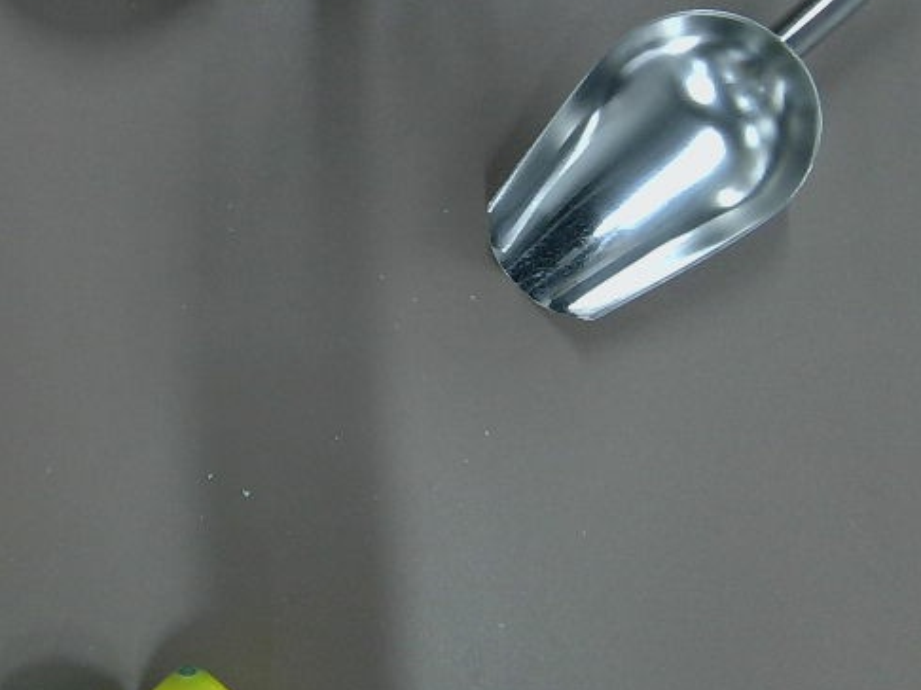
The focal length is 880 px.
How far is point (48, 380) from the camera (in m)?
0.440
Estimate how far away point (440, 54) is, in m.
0.426
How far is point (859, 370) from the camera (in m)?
0.391
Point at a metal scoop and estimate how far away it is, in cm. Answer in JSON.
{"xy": [683, 143], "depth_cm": 38.7}
